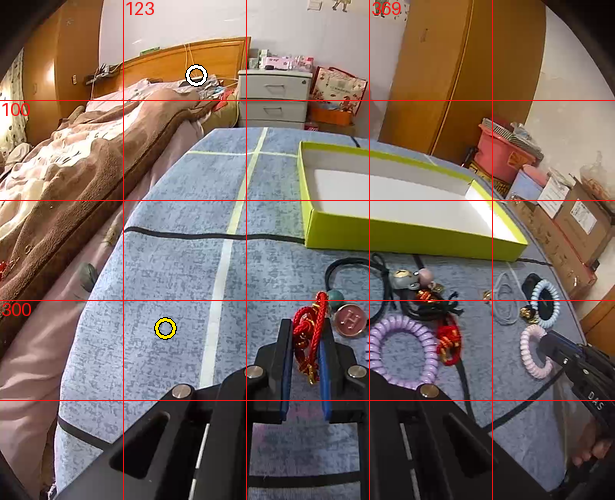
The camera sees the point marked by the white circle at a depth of 1108 mm.
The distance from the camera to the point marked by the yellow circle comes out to 118 mm.
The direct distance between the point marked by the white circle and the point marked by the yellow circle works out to 1787 mm.
